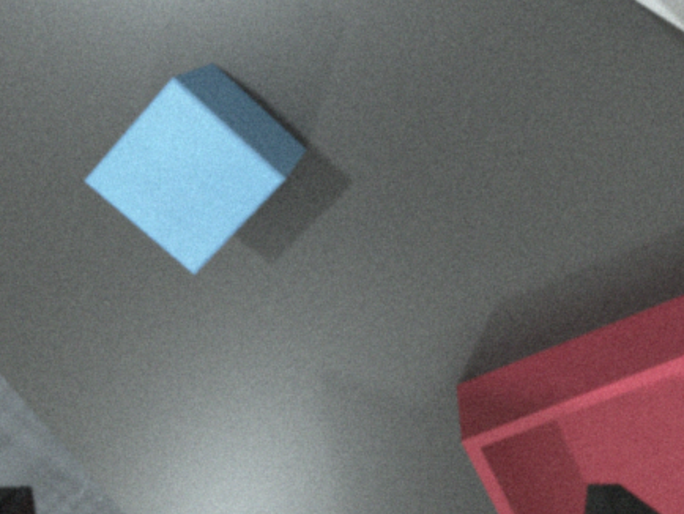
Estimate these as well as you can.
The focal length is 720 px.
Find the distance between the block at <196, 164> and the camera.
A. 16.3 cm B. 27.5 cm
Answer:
A
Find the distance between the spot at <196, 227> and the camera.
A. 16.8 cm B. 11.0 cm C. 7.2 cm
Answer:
A
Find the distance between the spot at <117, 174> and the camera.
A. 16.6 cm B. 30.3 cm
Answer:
A
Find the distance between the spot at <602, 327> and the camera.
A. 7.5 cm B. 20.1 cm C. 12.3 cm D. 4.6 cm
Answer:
B
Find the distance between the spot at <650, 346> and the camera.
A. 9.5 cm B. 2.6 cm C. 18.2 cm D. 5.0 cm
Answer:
C
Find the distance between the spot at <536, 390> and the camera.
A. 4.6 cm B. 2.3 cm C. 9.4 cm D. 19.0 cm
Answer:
D
